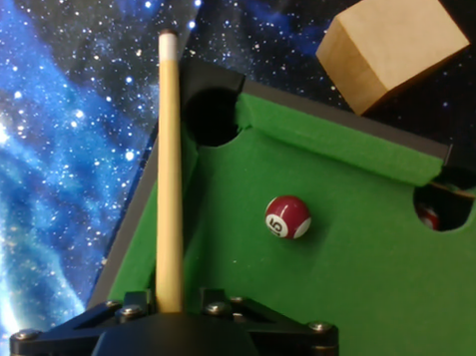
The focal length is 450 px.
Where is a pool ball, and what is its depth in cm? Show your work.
Location: (288, 220)
Edge pixels: (265, 217), (309, 217)
Apparent size = 309 - 265 = 44 px
True size ≈ 2.4 cm
Depth = focal length * true size / apparent size = 450 * 2.4 / 44 = 24.5 cm
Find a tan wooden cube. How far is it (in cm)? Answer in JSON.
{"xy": [394, 36], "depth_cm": 27.4}
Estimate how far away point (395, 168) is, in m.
0.253
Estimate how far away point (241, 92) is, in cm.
26.5
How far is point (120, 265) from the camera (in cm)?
25.4
